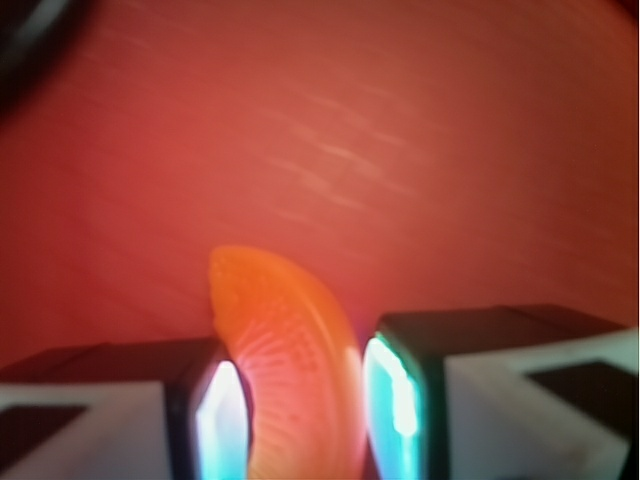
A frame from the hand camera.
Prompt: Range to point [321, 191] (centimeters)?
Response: 7.9 cm.

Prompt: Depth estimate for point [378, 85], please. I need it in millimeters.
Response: 81 mm or so.

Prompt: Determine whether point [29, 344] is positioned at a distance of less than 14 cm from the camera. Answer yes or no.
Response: Yes.

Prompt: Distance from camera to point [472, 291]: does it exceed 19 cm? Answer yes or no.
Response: No.

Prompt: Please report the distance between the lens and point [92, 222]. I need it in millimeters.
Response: Looks like 76 mm.

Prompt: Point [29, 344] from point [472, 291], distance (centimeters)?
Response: Straight line: 10.7 cm.

